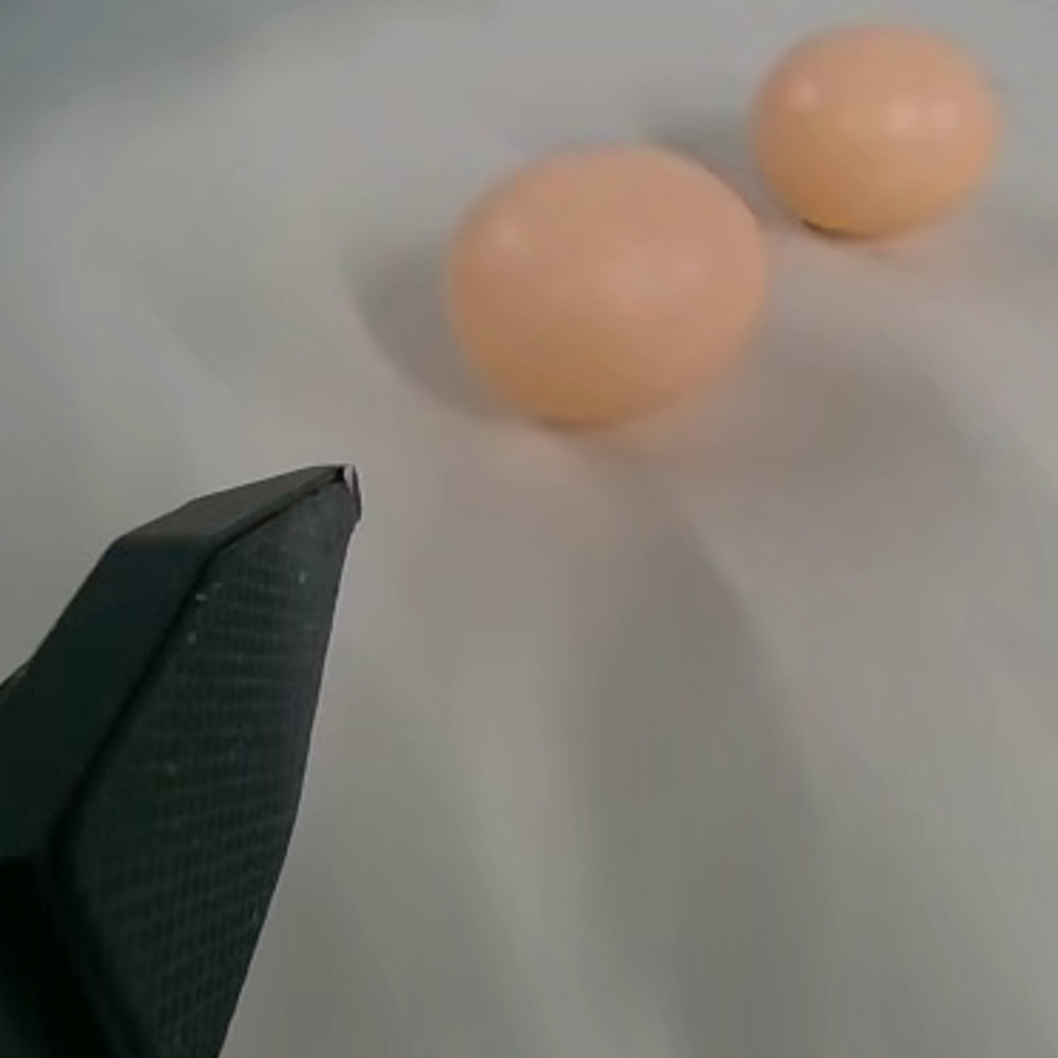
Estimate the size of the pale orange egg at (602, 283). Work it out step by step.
Physical span ≈ 5.0 cm
Edge pixels: (456, 332), (758, 232)
Span in pixels = √((758 − 456)² + (332 − 232)²) = 318 px
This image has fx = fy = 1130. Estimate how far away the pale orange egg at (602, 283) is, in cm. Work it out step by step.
Distance = focal length × physical span / span in pixels = 1130 × 5.0 / 318 = 17.8 cm
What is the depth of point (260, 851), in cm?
7.8
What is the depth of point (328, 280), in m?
0.212
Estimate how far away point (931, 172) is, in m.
0.213
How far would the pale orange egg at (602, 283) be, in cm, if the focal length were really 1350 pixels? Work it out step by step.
Distance = focal length × physical span / span in pixels = 1350 × 5.0 / 318 = 21.2 cm
